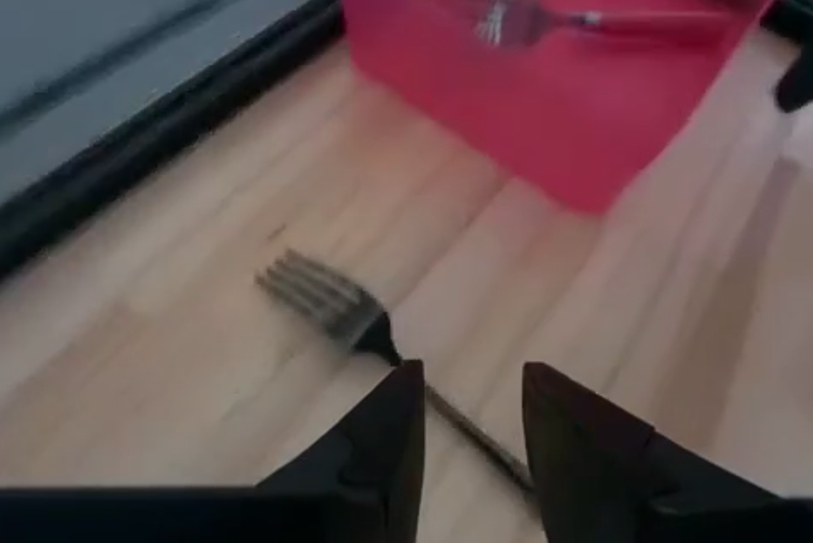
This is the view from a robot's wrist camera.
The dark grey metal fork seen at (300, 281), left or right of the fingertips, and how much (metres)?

left: 0.066 m

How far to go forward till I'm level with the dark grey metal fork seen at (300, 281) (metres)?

0.122 m

